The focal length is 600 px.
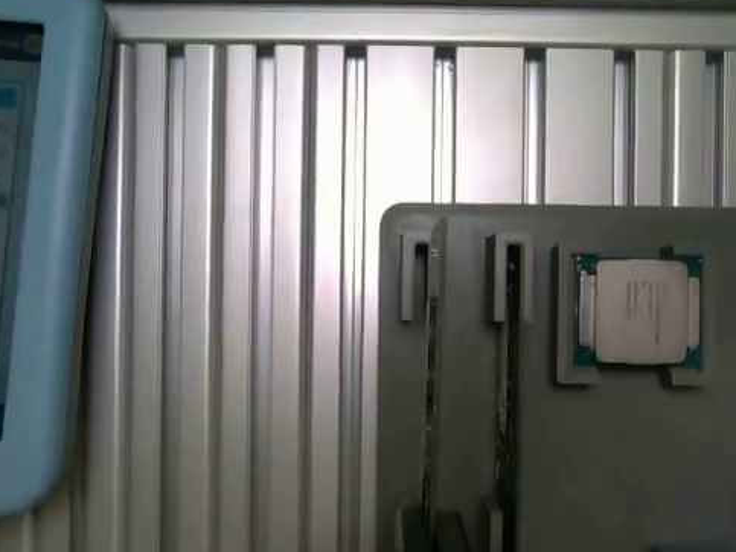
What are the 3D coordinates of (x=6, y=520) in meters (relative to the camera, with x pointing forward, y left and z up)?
(0.263, 0.161, -0.109)

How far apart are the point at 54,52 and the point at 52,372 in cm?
12.4

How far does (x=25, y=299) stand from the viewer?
0.23m

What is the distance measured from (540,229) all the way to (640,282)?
0.151ft

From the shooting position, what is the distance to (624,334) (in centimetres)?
23.9

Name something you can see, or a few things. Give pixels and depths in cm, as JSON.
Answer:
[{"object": "grey holder", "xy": [627, 479], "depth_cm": 24.9}, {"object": "ram", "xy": [432, 388], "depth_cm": 25.3}, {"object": "processor chip", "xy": [637, 311], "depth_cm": 23.9}]

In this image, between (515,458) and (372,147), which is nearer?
(515,458)

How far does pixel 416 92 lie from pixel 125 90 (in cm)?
12.9

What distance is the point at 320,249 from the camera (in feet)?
0.87

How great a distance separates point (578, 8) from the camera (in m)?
0.27

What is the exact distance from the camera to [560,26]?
26.8 cm

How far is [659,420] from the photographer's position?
0.819 ft

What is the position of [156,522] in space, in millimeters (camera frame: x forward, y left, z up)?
(260, 93, -109)

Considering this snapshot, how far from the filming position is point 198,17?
273 millimetres

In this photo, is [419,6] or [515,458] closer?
[515,458]

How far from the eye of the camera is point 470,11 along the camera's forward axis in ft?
0.90

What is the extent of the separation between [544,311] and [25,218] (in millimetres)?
212
